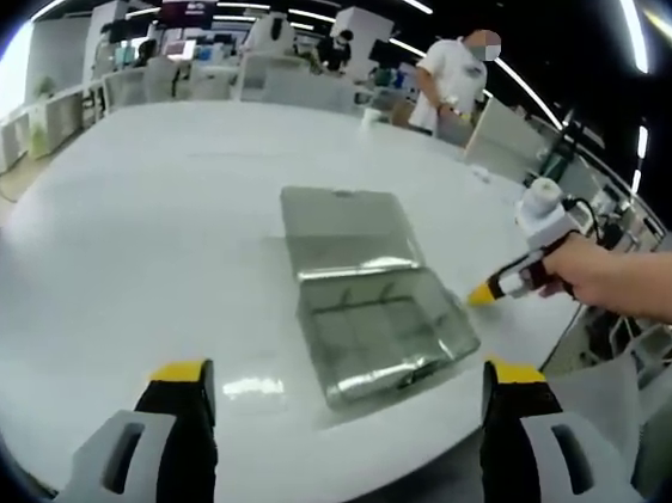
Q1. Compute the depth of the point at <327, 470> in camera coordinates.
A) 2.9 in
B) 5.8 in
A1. B

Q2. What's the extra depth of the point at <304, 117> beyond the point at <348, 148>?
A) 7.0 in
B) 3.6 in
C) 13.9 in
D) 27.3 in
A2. A

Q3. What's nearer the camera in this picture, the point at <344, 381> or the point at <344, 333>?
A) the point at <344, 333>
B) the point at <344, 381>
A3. B

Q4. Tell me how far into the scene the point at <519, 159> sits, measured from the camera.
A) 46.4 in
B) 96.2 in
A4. A

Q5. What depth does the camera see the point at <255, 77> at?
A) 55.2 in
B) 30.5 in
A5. A

